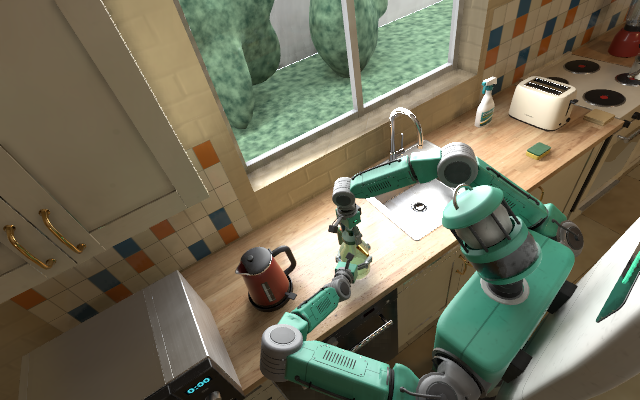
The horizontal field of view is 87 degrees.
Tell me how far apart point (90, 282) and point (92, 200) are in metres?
0.66

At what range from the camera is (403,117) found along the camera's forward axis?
5.703 ft

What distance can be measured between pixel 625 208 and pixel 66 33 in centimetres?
321.5

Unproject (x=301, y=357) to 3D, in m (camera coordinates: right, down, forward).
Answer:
(-0.042, 0.359, 0.764)

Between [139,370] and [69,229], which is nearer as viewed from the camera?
[69,229]

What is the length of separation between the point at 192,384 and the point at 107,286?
27.92 inches

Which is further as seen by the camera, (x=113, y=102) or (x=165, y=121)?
(x=165, y=121)

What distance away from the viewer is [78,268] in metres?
1.24

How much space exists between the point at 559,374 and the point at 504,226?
0.904 feet

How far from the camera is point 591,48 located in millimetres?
2275

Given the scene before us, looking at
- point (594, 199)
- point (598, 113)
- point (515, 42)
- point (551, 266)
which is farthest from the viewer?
point (594, 199)

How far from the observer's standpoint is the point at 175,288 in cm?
108.0

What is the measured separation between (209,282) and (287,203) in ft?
1.64

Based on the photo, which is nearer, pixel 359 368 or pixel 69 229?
pixel 359 368

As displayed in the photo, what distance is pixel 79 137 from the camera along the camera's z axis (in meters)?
0.73

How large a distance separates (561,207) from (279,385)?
1.96 meters

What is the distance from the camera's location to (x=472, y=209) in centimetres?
65.4

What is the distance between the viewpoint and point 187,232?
4.612 ft

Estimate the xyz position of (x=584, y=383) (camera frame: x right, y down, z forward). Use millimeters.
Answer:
(346, 240, 438)

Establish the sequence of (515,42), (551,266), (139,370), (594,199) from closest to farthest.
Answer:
(551,266) → (139,370) → (515,42) → (594,199)

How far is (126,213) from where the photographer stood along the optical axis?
880mm

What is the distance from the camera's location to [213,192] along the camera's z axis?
136.9 centimetres

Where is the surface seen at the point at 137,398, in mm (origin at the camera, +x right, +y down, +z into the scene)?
(-465, 505, 854)
